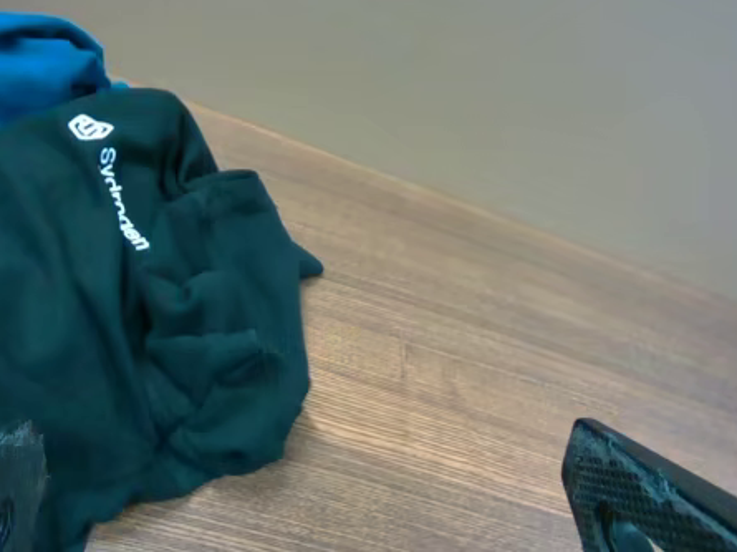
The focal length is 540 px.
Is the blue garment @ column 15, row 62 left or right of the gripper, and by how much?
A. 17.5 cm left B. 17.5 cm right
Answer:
A. 17.5 cm left
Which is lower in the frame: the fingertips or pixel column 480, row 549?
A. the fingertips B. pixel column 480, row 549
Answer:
B. pixel column 480, row 549
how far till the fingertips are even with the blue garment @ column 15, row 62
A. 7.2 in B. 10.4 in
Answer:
B. 10.4 in
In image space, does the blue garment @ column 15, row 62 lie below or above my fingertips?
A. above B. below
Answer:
A. above
